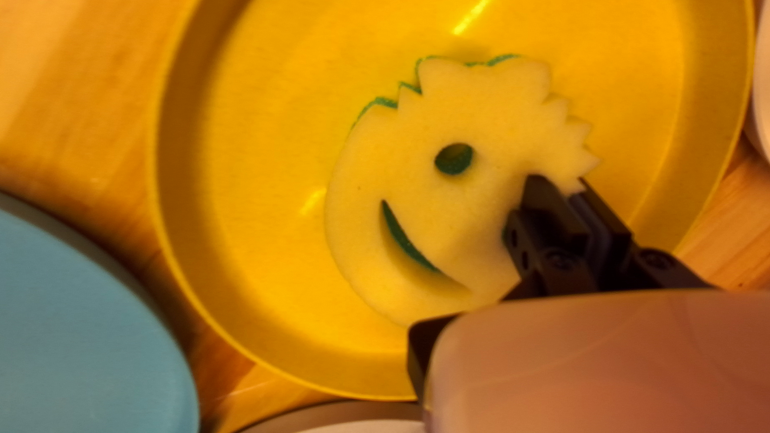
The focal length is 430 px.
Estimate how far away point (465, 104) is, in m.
0.140
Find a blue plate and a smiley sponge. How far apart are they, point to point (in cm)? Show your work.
Blue plate: pixel (94, 372), depth ≈ 20.4 cm
Smiley sponge: pixel (397, 205), depth ≈ 15.2 cm
Gap across the image ≈ 16.3 cm
Depth gap = 20.4 − 15.2 = 5.2 cm
Distance = √(gap across the image² + depth gap²) = √(16.3² + 5.2²) = 17.1 cm
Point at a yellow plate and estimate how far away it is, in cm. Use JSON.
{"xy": [287, 62], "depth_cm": 15.7}
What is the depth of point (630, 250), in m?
0.114
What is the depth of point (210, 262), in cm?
18.1
